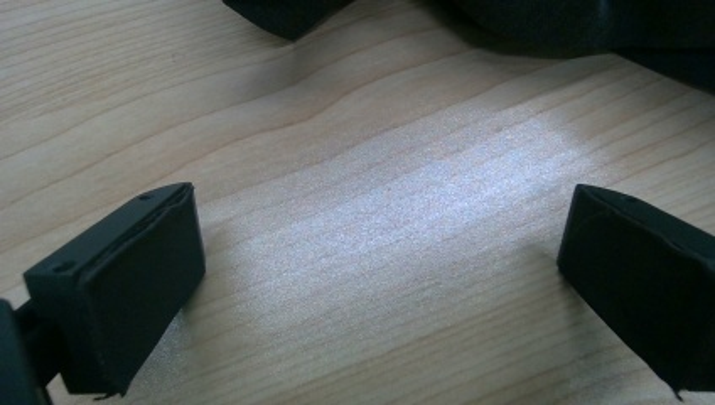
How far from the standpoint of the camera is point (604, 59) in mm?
125

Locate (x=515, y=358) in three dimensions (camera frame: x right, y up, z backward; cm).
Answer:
(3.8, -3.8, -8.9)

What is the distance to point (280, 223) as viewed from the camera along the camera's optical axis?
101mm

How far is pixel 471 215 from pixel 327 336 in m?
0.051

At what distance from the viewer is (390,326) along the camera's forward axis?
91 millimetres

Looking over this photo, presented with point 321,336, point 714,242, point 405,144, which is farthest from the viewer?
point 405,144

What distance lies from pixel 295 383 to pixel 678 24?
156 millimetres

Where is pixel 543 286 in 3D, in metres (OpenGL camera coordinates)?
(0.049, -0.022, -0.095)

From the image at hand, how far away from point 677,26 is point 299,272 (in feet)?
0.459

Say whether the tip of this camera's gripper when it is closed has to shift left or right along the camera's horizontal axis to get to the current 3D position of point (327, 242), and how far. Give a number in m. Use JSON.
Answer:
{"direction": "left", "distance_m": 0.018}

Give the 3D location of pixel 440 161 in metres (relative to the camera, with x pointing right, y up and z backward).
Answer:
(0.025, 0.012, -0.109)

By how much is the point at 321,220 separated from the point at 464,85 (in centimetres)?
6.5

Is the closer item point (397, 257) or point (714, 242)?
point (714, 242)

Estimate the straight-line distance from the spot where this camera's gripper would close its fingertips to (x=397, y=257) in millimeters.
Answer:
19

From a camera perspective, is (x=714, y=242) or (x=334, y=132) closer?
(x=714, y=242)

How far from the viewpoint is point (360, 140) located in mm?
112

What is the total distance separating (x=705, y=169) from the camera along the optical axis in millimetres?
109

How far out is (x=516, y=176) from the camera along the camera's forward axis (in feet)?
0.353

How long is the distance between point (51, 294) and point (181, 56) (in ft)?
0.316

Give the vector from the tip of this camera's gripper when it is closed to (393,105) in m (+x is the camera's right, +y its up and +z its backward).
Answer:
(0.002, 0.033, -0.005)

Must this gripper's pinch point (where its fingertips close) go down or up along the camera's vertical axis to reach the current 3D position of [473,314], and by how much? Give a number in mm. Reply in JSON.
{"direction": "down", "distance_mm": 26}

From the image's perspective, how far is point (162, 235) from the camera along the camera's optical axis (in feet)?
0.229

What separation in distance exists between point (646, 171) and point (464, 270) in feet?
0.215

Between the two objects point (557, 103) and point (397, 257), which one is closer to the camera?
point (397, 257)

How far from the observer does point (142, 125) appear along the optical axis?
11.3 cm

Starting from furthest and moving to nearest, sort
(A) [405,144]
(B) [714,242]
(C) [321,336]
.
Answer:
1. (A) [405,144]
2. (C) [321,336]
3. (B) [714,242]

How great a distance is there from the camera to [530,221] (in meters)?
0.102
